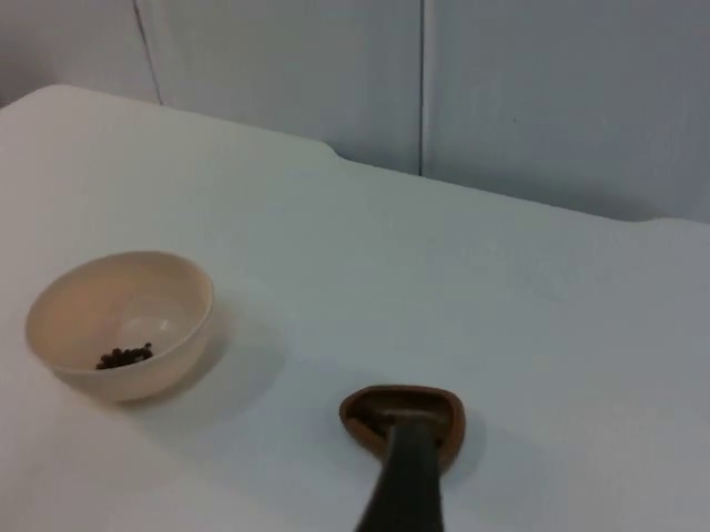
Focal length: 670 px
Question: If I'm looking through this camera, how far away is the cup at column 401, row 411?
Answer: Approx. 52.2 cm

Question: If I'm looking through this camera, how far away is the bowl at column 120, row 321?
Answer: Approx. 60.5 cm

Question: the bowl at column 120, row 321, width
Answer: Approx. 14.1 cm

